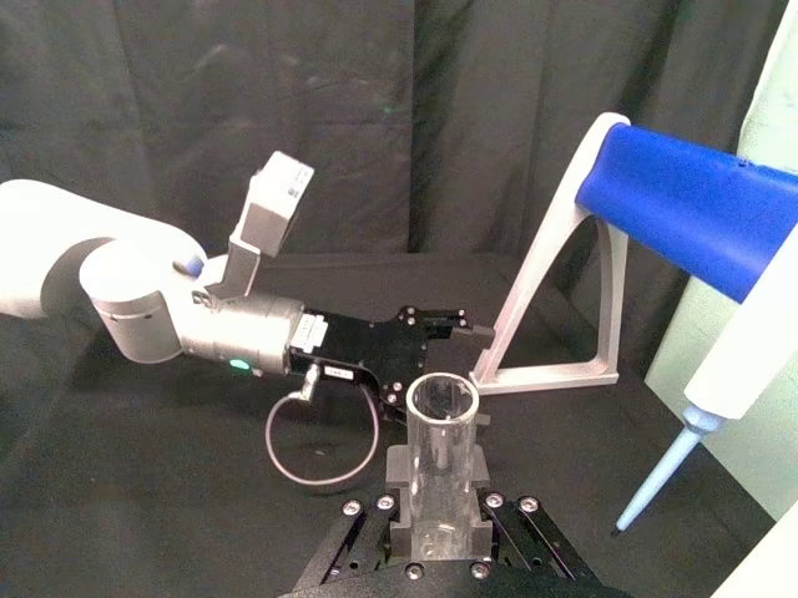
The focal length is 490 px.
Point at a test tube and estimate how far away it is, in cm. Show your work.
Location: (442, 399)
Edges: (409, 466), (471, 466)
Span in the image = 471 − 409 = 62 px
True span ≈ 1.6 cm
Distance from the camera = focal length × true span / span in the image = 490 × 1.6 / 62 = 12.6 cm
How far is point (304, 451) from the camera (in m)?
0.419
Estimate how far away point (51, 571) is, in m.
0.318
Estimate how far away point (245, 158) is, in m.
0.712
